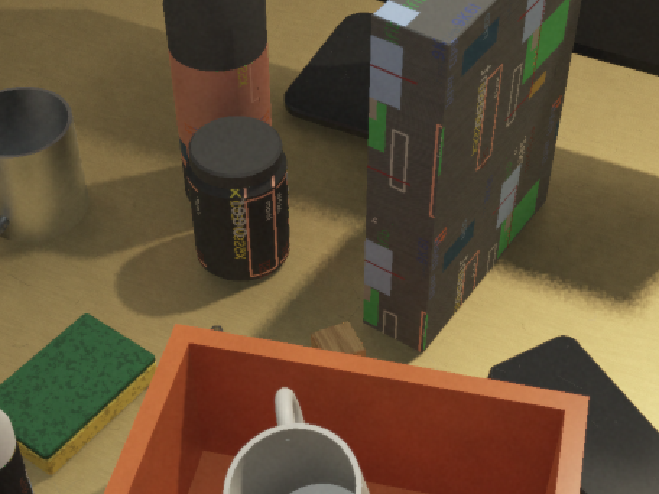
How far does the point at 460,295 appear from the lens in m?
0.912

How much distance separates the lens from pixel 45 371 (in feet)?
2.791

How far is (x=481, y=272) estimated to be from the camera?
3.069ft

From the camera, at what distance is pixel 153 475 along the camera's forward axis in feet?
2.352

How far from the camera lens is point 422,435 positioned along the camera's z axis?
76.0cm

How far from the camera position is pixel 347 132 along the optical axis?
3.500 ft

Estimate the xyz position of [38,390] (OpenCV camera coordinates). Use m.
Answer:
(-0.204, 0.101, 0.839)

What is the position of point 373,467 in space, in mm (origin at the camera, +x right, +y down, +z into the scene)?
(30, 147, 797)

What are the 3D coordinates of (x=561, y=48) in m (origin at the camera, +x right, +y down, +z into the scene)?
(0.170, -0.145, 0.871)

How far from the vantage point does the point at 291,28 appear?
118.2 cm

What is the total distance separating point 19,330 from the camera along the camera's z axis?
91.1 cm

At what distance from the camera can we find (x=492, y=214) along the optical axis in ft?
2.938
